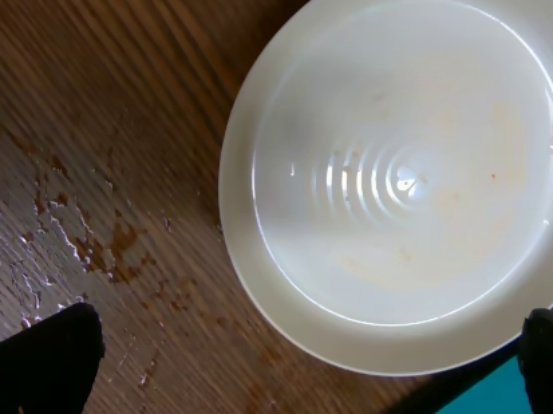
gripper lateral delta to the plate at pixel (x=417, y=173) - Right 2 inches.
sensor-to-plate at pixel (x=417, y=173) distance - 9 inches.
